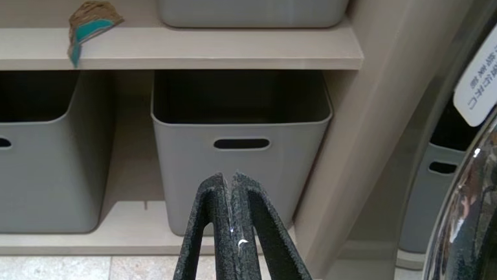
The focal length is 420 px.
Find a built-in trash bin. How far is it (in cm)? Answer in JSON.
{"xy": [217, 101], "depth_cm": 84.7}
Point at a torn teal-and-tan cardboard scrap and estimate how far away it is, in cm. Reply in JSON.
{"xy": [96, 17], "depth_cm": 50.2}
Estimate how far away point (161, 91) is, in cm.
66.8
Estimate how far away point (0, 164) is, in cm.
64.4
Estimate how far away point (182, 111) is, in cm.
85.7
